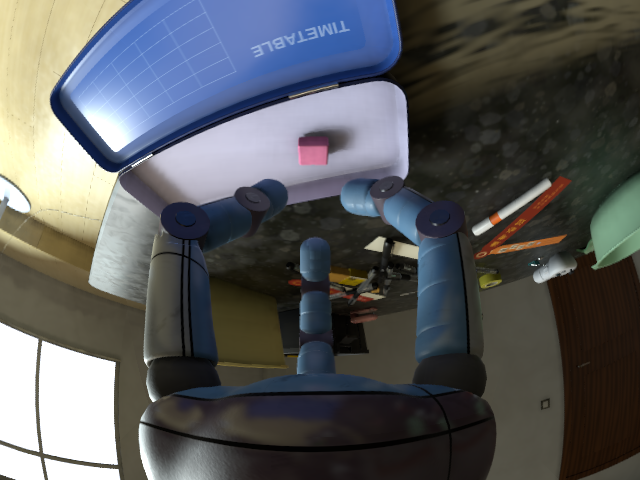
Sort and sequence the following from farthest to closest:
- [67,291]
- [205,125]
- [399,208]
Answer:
[67,291] > [205,125] > [399,208]

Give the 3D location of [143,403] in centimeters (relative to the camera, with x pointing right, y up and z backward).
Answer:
(-181.4, -168.1, -173.4)

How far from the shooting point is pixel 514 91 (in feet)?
0.35

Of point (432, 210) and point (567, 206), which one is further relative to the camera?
point (567, 206)

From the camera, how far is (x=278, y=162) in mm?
171

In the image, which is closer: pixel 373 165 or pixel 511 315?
pixel 373 165

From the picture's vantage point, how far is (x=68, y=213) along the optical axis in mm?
857

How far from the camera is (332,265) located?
343 millimetres

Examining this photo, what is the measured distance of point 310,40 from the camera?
90 mm

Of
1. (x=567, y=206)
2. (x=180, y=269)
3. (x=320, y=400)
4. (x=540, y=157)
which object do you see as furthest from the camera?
(x=567, y=206)

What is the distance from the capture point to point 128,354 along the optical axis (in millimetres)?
1835

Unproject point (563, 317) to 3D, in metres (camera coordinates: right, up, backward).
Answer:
(2.015, -0.641, -1.302)

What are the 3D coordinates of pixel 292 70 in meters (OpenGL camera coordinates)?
(-0.014, 0.083, -0.104)

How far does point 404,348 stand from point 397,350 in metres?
0.07

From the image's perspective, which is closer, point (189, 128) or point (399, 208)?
point (399, 208)

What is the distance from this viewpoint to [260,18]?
3.11 inches

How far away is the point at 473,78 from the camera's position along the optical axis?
10.5cm

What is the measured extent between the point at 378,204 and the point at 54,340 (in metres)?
2.87

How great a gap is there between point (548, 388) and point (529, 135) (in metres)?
2.37

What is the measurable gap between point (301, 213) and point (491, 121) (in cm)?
17.7

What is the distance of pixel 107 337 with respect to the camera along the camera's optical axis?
5.626 ft

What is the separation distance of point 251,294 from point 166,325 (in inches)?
15.62

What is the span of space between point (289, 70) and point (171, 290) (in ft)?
0.36
